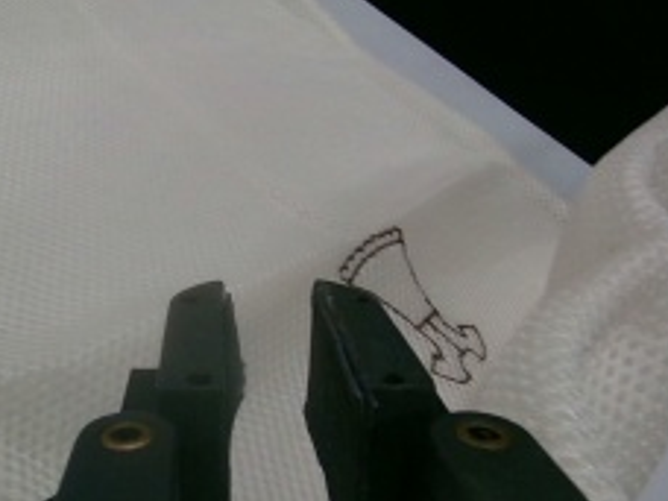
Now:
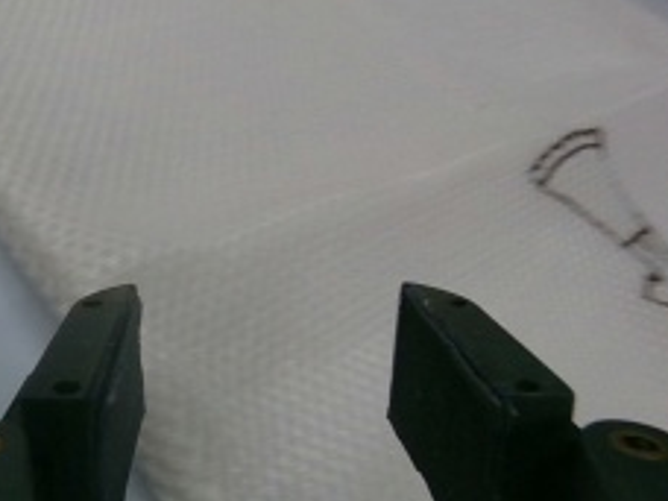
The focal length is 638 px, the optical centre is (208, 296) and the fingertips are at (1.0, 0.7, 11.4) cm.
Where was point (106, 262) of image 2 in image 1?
out of view
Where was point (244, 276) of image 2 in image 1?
[86, 388]
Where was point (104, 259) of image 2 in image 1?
out of view
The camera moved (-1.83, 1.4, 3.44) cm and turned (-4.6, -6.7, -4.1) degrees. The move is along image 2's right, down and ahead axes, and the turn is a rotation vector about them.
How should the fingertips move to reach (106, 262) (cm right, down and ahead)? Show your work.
Same point in image 1: out of view, so can't triangulate
Depth ≈ 16.5 cm
Right of the camera = (x − centre x) × depth / focal length = (106 − 208) × 16.5 / 638 = -2.6 cm
Down from the camera = (y − centre y) × depth / focal length = (262 − 296) × 16.5 / 638 = -0.9 cm
From the fingertips = (right, down, depth) − fingertips = (-2.6, -0.9, 16.5) − (1.0, 0.7, 11.4) = (-3.6, -1.6, 5.1) cm
Is that point where the fingertips would close? no
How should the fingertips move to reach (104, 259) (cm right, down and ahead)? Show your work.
Same point in image 1: out of view, so can't triangulate
Depth ≈ 16.6 cm
Right of the camera = (x − centre x) × depth / focal length = (104 − 208) × 16.6 / 638 = -2.7 cm
Down from the camera = (y − centre y) × depth / focal length = (259 − 296) × 16.6 / 638 = -1.0 cm
From the fingertips = (right, down, depth) − fingertips = (-2.7, -1.0, 16.6) − (1.0, 0.7, 11.4) = (-3.7, -1.7, 5.2) cm
Is that point where the fingertips would close? no
